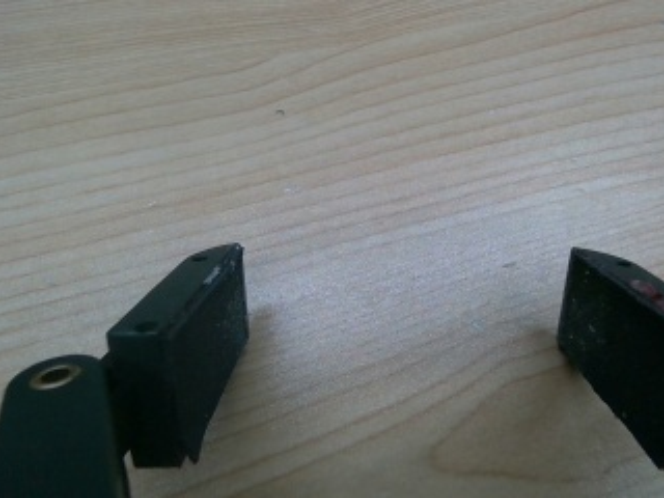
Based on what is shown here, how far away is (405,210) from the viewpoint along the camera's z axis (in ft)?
0.409

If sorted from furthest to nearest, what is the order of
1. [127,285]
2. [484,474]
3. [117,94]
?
[117,94] > [127,285] > [484,474]

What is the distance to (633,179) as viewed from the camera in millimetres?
126

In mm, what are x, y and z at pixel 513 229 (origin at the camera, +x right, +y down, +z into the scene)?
(50, -5, 120)

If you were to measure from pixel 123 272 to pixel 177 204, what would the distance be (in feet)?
0.077

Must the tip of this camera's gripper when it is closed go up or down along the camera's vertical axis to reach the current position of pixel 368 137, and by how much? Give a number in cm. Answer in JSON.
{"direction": "up", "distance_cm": 4.1}

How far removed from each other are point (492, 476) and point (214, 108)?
0.421ft

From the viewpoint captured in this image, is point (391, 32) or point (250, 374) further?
point (391, 32)

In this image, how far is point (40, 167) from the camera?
137 millimetres

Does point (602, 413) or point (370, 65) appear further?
point (370, 65)

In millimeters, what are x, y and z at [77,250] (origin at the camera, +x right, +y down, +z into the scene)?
(-67, 0, 124)

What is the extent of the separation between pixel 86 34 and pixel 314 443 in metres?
0.159

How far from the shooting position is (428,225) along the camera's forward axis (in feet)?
0.401

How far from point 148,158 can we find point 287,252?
53mm

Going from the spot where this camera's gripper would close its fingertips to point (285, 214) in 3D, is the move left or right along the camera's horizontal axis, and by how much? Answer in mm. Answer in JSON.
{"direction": "left", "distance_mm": 30}

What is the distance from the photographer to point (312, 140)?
0.452ft

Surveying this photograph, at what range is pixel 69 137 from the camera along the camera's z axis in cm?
14.2

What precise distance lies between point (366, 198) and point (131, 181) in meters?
0.068

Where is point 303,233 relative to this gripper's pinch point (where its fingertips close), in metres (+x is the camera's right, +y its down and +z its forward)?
(-0.024, -0.012, 0.010)

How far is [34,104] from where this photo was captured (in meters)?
0.150

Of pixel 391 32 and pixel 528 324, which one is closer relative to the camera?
pixel 528 324

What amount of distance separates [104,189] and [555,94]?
0.142 meters

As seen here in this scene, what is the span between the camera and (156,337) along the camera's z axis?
0.063 m

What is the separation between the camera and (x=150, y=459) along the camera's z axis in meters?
0.069

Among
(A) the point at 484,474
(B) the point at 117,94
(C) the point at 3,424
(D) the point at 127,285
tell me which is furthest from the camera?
(B) the point at 117,94

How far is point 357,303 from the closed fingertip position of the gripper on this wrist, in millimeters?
12

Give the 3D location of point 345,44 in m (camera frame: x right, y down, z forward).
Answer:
(0.005, -0.072, 0.157)
